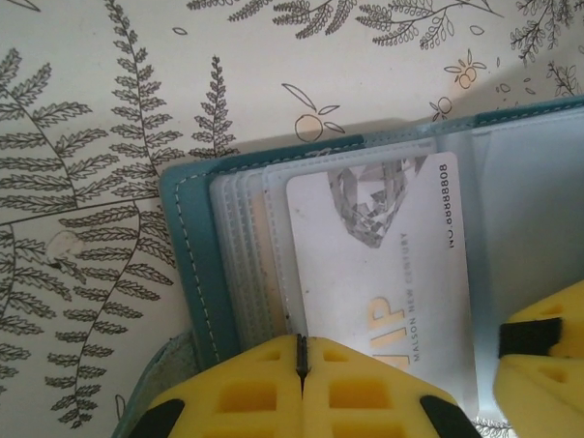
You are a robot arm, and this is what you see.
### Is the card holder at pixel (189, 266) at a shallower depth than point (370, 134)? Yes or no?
yes

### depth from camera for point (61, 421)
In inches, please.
3.4 in

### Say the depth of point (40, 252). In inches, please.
3.2 in

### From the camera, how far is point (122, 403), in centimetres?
9.1 cm

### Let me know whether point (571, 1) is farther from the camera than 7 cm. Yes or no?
yes

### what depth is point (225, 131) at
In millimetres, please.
97 mm

